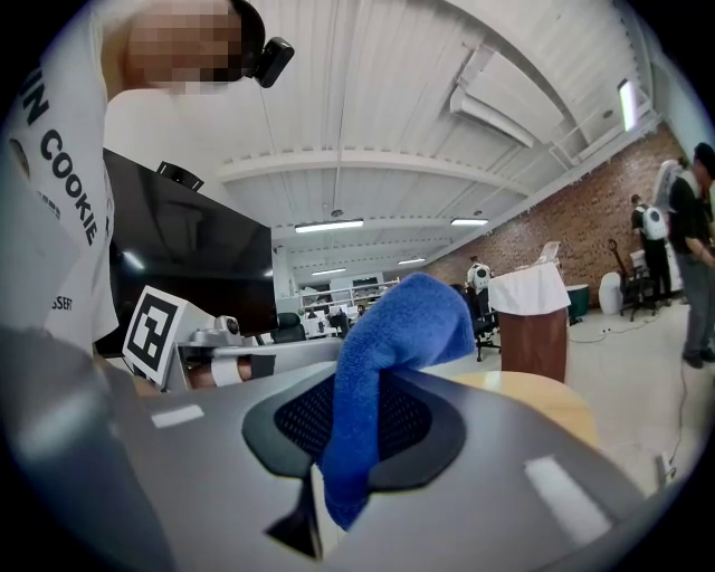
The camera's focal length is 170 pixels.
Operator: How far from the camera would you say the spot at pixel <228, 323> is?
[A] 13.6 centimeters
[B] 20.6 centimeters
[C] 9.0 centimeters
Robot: [A]
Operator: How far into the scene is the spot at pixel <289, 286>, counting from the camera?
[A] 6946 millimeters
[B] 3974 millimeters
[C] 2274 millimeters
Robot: [B]
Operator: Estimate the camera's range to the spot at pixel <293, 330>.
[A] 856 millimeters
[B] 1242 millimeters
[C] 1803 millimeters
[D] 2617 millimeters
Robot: [C]
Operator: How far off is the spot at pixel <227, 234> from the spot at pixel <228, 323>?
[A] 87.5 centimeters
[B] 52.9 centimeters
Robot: [A]
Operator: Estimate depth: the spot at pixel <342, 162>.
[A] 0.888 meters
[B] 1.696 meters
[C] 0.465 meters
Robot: [B]
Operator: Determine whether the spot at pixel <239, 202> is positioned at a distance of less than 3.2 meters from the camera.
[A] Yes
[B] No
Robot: [A]
